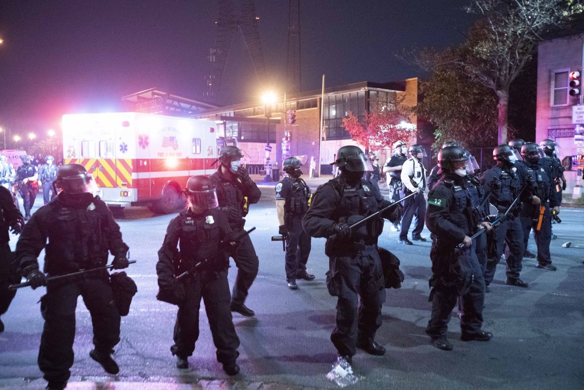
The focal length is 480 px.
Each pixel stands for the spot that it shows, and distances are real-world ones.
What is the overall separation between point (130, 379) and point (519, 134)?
29161mm

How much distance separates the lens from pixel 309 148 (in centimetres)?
4625

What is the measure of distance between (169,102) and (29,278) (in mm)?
51827

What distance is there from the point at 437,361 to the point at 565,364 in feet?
3.64

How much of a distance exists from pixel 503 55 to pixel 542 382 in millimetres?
22372

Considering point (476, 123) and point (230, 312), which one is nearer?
point (230, 312)

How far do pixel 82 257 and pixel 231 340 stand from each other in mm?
1404

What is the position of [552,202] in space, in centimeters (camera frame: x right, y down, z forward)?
(431, 12, 793)

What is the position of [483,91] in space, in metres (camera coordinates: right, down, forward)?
(10.66, -5.73, 26.70)

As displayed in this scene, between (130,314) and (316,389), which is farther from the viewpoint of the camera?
(130,314)

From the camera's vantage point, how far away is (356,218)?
4.22 metres

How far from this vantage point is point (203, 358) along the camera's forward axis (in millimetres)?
4469

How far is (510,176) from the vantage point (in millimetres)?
6812

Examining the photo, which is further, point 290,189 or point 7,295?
point 290,189

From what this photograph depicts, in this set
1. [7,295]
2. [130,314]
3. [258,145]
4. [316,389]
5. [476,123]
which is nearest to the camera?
[316,389]

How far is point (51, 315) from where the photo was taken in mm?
3734

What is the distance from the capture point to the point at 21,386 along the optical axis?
3.85 meters

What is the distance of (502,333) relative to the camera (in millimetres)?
5043

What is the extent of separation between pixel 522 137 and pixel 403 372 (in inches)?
1115

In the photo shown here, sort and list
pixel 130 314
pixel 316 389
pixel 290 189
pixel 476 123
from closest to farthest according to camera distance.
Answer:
1. pixel 316 389
2. pixel 130 314
3. pixel 290 189
4. pixel 476 123

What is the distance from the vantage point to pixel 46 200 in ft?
54.9

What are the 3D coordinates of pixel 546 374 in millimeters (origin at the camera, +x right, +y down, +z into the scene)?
(2159, 1522, 4059)

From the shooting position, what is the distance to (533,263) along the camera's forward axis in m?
8.16
